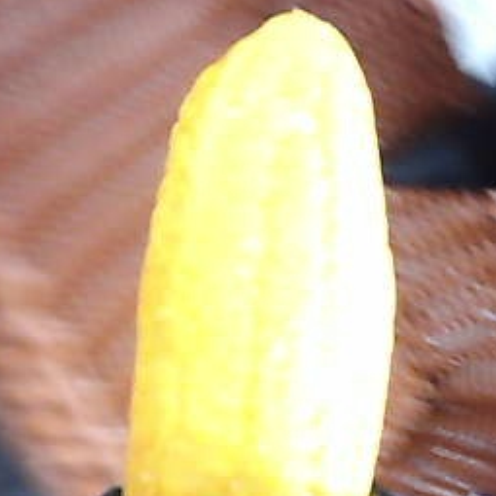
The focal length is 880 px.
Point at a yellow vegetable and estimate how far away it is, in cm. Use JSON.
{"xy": [269, 286], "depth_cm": 10.8}
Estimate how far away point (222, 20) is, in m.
0.362
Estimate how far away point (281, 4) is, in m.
0.371
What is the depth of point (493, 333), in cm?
40.0
